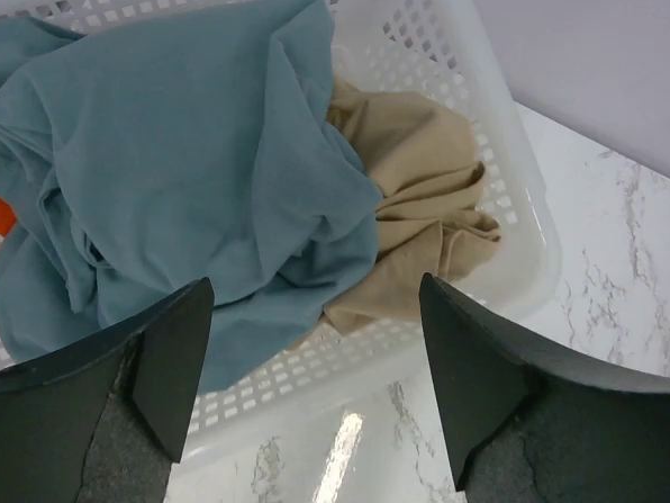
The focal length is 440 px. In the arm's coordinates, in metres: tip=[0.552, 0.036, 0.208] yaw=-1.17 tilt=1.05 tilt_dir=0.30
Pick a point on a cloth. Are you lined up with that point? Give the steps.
Cloth: pixel (161, 154)
Spot straight below the gripper: (286, 297)
Error right in the image ≈ -0.066 m
Error up in the image ≈ 0.070 m
Image right, in the arm's axes = (cos(yaw), sin(yaw)) = (cos(-1.17), sin(-1.17)) = (0.390, -0.921)
Image up, in the arm's axes = (-sin(yaw), cos(yaw)) = (0.921, 0.390)
Move = error right · image right + error up · image up = -0.066 · (0.390, -0.921) + 0.070 · (0.921, 0.390) = (0.039, 0.088) m
New position = tip + move = (0.552, 0.036) + (0.039, 0.088) = (0.591, 0.124) m
Distance to move = √(0.039² + 0.088²) = 0.096 m
Lined up (within 0.02 m)? 0.096 ≥ 0.02, so no
